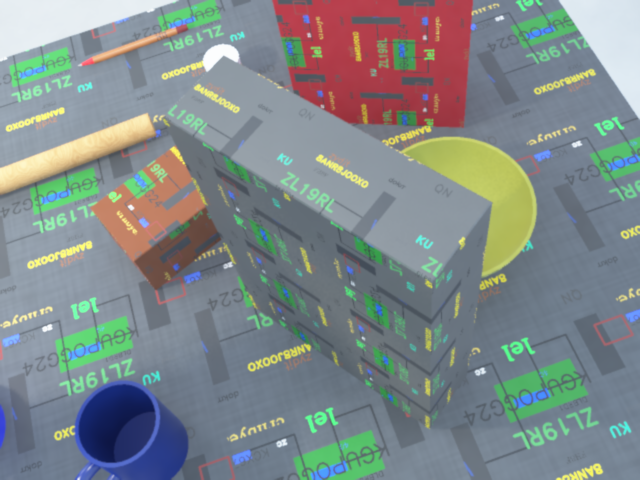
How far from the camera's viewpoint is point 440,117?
75.7cm

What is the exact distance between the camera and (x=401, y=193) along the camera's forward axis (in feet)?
1.350

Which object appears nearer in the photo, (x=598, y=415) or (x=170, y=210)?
(x=598, y=415)

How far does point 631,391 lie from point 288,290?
0.291 m

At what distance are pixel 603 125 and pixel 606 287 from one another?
17.1 centimetres

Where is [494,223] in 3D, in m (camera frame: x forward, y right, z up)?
(0.706, 0.157, 0.015)

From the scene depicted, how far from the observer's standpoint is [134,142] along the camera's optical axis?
792mm

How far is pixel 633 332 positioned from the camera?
2.136 feet

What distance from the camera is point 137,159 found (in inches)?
31.34

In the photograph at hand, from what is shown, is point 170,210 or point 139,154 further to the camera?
point 139,154

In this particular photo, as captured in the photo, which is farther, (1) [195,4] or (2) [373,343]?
(1) [195,4]

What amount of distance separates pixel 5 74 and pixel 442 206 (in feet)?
2.124

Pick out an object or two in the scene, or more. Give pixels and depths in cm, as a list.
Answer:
- pen (136, 45): 86.2 cm

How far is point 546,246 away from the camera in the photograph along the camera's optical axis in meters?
0.697

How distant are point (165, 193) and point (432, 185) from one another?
1.136 ft

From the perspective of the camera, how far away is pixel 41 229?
0.770m

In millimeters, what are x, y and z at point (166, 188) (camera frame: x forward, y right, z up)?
(699, -137, 46)

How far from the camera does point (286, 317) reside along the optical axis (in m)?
0.652
